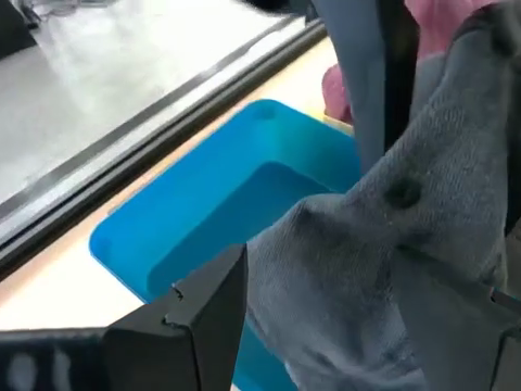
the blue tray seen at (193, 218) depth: 31.2 cm
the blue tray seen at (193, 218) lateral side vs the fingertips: left
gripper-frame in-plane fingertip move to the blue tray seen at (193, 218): left 9.9 cm; down 6.8 cm
